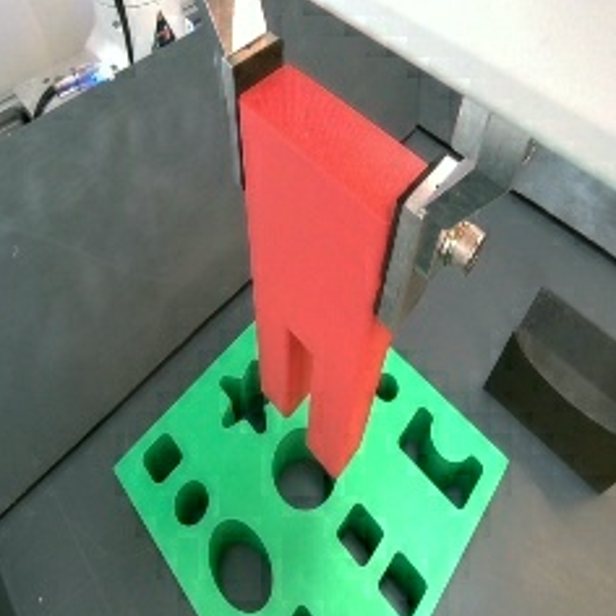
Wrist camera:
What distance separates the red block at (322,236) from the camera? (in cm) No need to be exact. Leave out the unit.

14

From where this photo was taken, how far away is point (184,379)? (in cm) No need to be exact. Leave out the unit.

42

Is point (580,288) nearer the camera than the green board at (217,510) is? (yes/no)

no

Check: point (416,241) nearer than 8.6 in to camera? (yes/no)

yes

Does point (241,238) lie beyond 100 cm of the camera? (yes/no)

no

